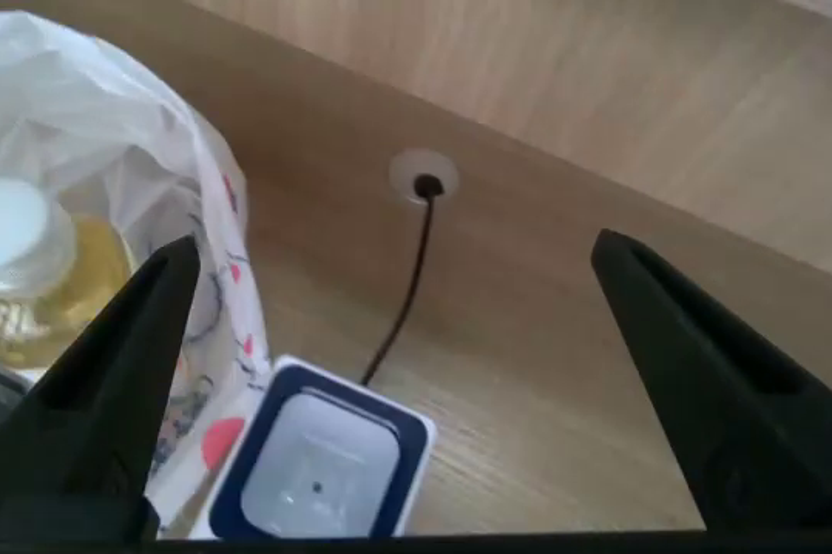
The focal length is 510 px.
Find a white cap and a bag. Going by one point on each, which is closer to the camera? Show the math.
White cap: at (3, 239), depth ≈ 16.4 cm
Bag: at (6, 97), depth ≈ 30.6 cm
Depths: 16.4 < 30.6
Closer: white cap
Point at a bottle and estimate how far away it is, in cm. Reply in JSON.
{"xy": [37, 263], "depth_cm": 16.9}
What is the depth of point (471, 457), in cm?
31.4
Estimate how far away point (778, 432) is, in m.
0.068
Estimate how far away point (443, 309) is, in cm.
36.7
